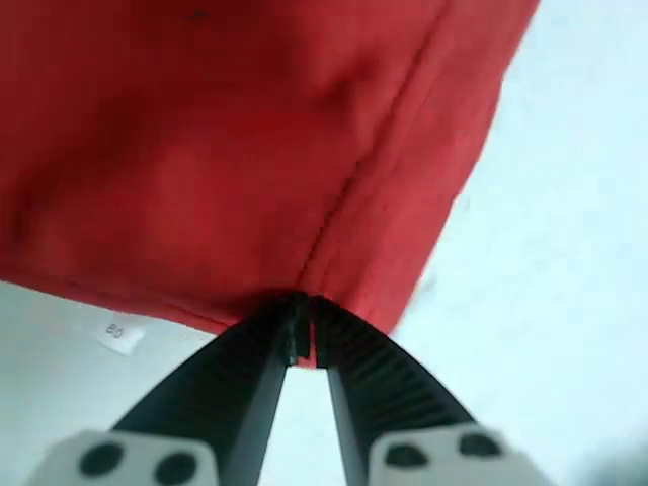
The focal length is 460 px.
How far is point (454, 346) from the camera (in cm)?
15.8
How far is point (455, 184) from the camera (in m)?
0.14
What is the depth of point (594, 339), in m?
0.16
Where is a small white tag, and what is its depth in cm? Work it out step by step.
Location: (123, 333)
Endpoints: (109, 347), (132, 315)
Span in pixels = sqrt((132 - 109)^2 + (347 - 315)^2) = 39 px
True span: about 1.3 cm
Depth = focal length * true span / span in pixels = 460 * 1.3 / 39 = 15.3 cm
